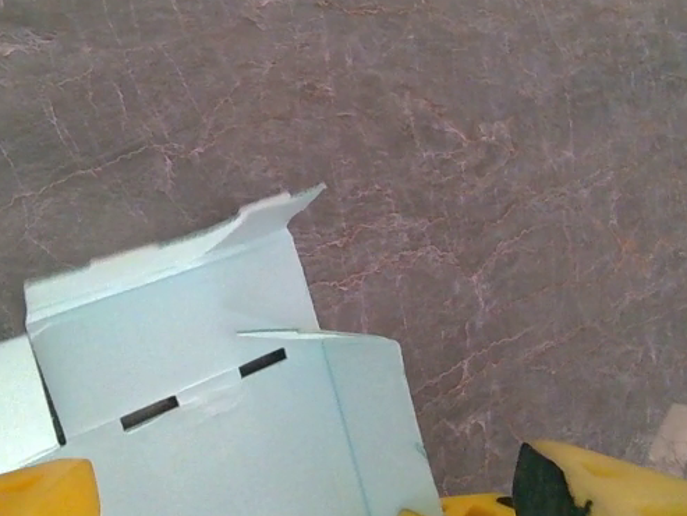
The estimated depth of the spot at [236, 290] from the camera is 21 cm.
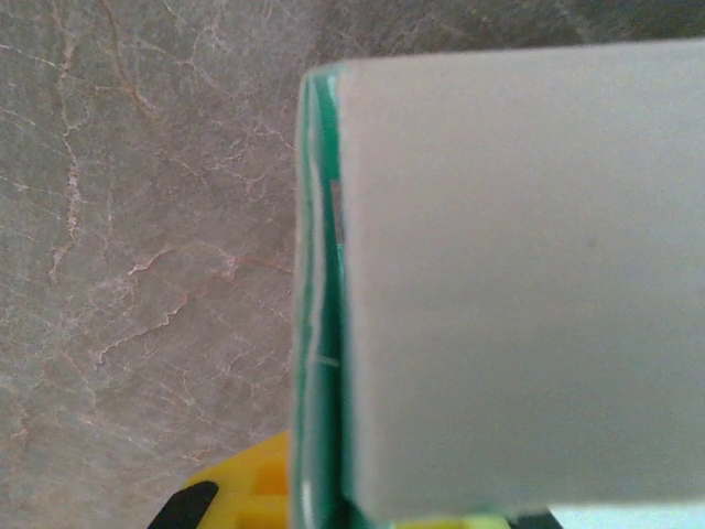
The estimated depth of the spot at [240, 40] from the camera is 10 cm.
